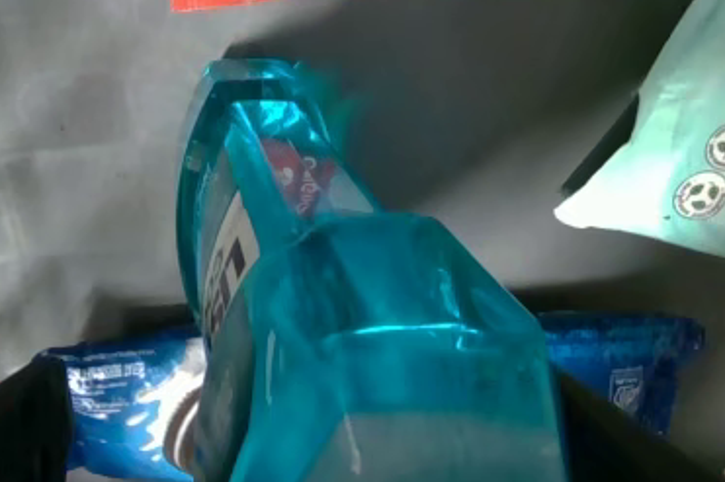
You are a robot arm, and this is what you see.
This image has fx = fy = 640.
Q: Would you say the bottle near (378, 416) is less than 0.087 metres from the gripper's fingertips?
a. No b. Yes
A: b
